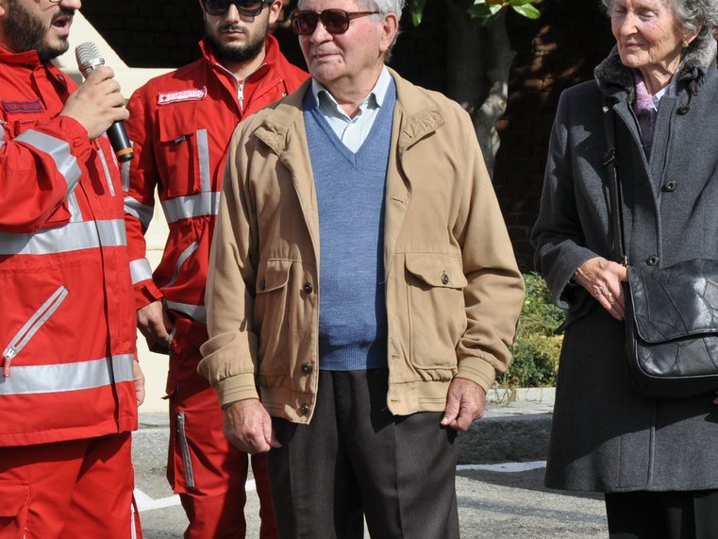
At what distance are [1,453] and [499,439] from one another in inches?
433

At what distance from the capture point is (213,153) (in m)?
10.9

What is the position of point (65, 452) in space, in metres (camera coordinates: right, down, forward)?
(-0.70, 0.44, 8.67)

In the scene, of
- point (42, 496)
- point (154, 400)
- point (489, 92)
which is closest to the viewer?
point (42, 496)

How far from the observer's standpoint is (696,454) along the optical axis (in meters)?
8.85

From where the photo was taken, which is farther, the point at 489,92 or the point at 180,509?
the point at 489,92

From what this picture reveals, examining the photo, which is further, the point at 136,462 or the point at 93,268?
the point at 136,462

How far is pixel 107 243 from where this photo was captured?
28.9 feet

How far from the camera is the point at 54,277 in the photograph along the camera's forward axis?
28.1 ft

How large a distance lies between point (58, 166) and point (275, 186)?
2.92 feet

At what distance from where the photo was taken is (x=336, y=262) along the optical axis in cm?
900

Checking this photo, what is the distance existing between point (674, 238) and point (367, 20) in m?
0.93

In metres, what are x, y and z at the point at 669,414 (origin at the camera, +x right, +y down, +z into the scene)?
(0.76, 0.36, 8.92)

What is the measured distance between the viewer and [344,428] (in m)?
9.04

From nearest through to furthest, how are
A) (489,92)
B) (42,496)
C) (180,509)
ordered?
(42,496)
(180,509)
(489,92)

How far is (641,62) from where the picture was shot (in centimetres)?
905

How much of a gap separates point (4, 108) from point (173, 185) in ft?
8.09

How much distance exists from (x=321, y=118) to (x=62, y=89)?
664mm

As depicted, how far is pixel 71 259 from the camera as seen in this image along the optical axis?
8.61 metres

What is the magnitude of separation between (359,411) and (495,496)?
8730 millimetres

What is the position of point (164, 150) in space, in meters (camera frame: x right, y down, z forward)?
(-0.59, -0.36, 11.02)

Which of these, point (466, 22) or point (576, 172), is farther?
point (466, 22)

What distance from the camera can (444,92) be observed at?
87.2 ft
